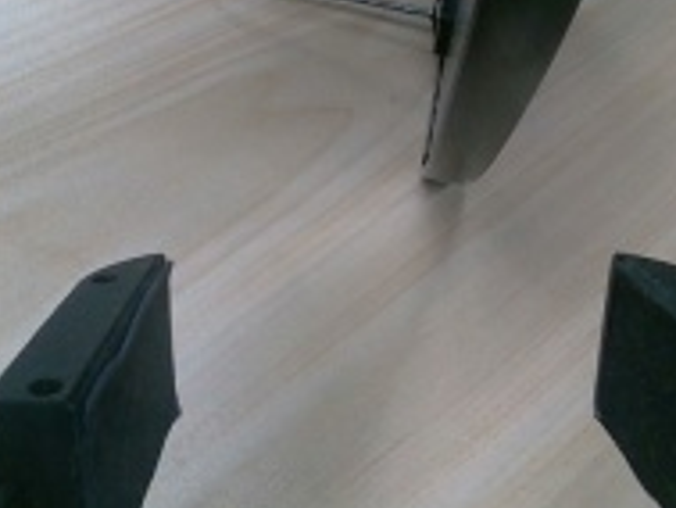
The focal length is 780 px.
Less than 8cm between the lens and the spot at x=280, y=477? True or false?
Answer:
false
